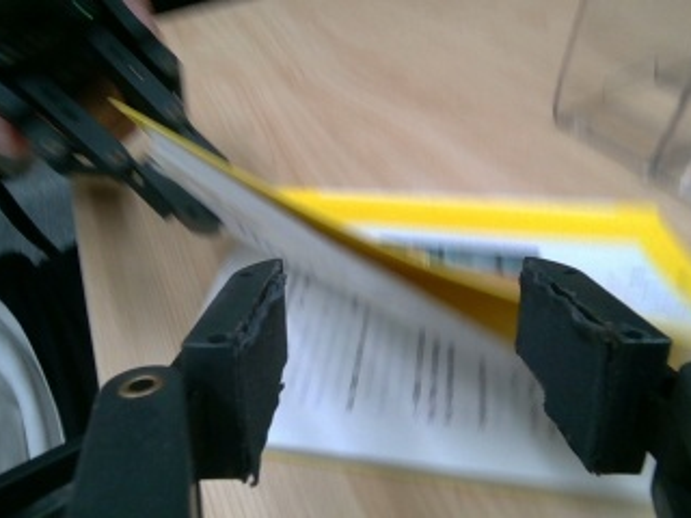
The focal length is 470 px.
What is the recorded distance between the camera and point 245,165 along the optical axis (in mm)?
300

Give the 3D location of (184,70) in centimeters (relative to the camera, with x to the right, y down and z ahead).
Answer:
(-13.2, -15.6, 39.0)

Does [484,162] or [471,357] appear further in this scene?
[484,162]

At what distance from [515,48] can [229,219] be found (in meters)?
0.28

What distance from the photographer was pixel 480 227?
0.792 ft

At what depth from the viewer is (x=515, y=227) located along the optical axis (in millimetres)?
238

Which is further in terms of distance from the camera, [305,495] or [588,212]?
[588,212]

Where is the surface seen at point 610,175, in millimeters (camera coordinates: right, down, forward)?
(147, -46, 254)

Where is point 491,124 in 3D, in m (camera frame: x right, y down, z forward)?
(0.093, -0.086, 0.296)

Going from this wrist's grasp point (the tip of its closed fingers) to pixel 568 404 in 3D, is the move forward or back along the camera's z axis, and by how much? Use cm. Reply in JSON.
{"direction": "back", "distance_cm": 3.5}

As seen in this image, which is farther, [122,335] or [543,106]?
[543,106]

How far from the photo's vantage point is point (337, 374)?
198 mm

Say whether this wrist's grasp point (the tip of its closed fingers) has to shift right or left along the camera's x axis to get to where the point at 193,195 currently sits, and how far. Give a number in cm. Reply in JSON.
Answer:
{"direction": "left", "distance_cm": 7.4}

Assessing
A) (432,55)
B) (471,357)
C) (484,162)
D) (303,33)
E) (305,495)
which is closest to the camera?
(305,495)

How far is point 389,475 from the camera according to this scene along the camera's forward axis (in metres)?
0.17

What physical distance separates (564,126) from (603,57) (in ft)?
0.30

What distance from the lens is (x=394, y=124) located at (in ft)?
1.01

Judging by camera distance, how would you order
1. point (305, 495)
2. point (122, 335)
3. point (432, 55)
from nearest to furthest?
point (305, 495), point (122, 335), point (432, 55)

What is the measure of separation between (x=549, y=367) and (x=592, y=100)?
277mm

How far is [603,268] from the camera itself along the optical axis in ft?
0.71

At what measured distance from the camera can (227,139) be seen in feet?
1.05

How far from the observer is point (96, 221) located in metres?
0.28

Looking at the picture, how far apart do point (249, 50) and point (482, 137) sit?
8.83 inches

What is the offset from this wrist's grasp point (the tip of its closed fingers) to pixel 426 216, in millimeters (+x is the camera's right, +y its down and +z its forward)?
(30, -29, 139)

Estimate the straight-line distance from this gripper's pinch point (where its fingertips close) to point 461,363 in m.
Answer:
0.10

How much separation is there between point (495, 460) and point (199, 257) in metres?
0.17

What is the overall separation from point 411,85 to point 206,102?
15.3 cm
